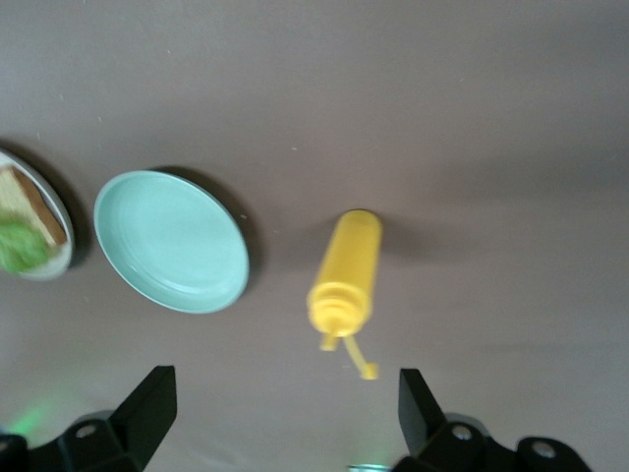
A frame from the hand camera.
What's the straight distance from point <200, 239> over to point <293, 269> (centimetres)? Return JSON.
Answer: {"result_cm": 12.2}
From the camera, how far is point <126, 269> (centimetres)? Return JSON.
Answer: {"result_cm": 51.3}
Is it the case that point <200, 239> is closer to the camera than point <201, 361>? Return JSON.
Answer: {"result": true}
Report the depth value at point <458, 322>. Use centimetres. Return JSON.
Answer: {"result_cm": 45.3}
Tell me the distance from the viewpoint to point <143, 221>. Use centimetres. Return JSON.
Answer: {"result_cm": 47.6}
Point <293, 269> — depth (centimetres)? Return JSON.
Answer: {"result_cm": 46.9}
Say whether point <302, 403> is located less than 40 centimetres from the camera that shot this. Return JSON.
Answer: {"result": false}
Point <458, 322> to point <126, 269>, how far (centimetres)? Return JSON.
Answer: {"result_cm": 43.6}
